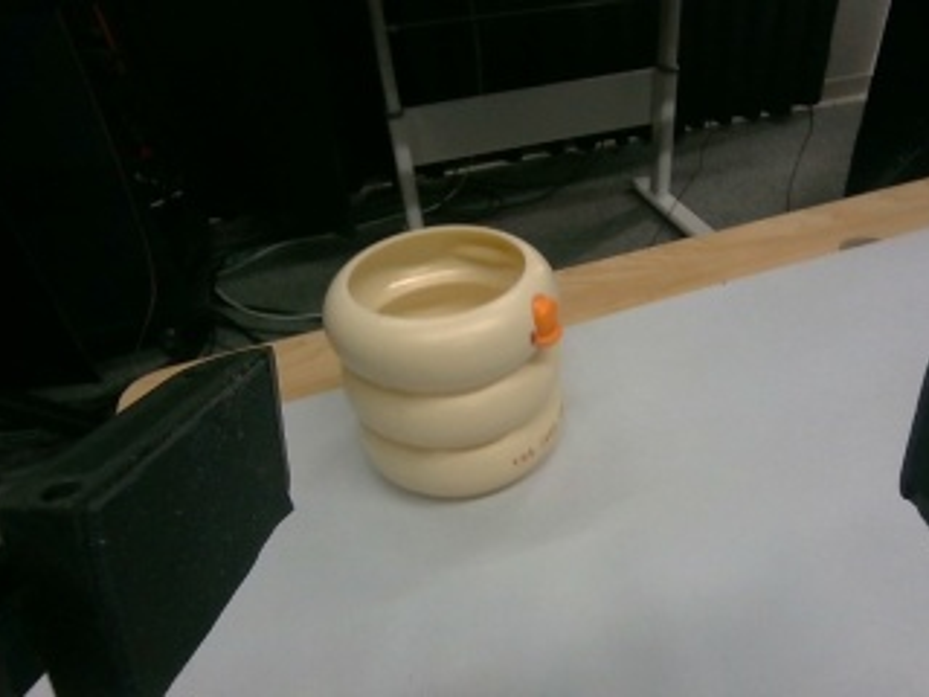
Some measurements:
Query: Locate the cup and estimate the distance from the camera (mm).
Result: (x=445, y=355), 247 mm
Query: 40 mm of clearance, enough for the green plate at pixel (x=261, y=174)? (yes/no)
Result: no green plate in view
